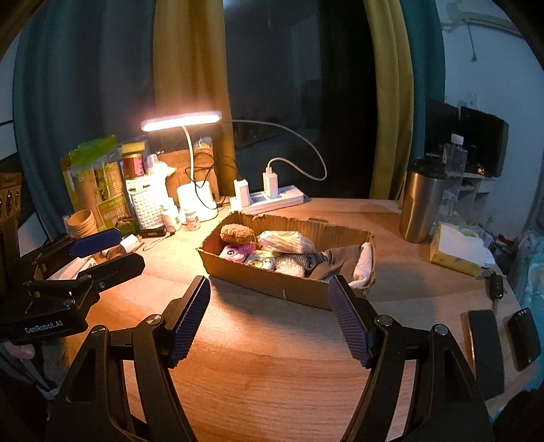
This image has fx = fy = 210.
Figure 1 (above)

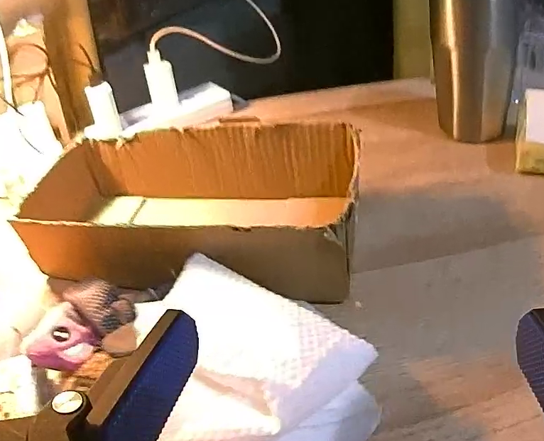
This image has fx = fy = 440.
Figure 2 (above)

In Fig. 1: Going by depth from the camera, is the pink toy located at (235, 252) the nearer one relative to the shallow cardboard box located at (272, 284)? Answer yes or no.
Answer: No
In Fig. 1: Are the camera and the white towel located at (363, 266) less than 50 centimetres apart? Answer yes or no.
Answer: Yes
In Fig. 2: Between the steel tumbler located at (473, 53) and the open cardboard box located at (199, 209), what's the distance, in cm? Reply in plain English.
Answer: The open cardboard box located at (199, 209) lies at a distance from the steel tumbler located at (473, 53) of about 27.9 centimetres.
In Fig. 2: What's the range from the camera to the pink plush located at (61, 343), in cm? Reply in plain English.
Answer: Seen from the camera, the pink plush located at (61, 343) lies at a depth of 23.4 centimetres.
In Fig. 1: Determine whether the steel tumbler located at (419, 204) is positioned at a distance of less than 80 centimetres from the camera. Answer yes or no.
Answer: Yes
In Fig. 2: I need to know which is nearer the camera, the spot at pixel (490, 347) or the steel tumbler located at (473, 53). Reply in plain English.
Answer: Of the spot at pixel (490, 347) and the steel tumbler located at (473, 53), the lower depth value goes to the spot at pixel (490, 347).
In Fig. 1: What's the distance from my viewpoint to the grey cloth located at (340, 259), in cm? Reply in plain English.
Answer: The camera depth at the grey cloth located at (340, 259) is 30.0 centimetres.
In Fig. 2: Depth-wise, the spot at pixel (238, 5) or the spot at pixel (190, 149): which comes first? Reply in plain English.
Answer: Checking the spot at pixel (238, 5) against the spot at pixel (190, 149), the one with less depth is the spot at pixel (190, 149).
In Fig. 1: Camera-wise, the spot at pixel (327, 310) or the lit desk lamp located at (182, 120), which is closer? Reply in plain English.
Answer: Comparing how far the spot at pixel (327, 310) and the lit desk lamp located at (182, 120) are from the camera, the nearer is the spot at pixel (327, 310).
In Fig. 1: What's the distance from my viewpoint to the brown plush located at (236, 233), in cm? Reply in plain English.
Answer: In camera coordinates, the brown plush located at (236, 233) has a depth of 33.6 centimetres.
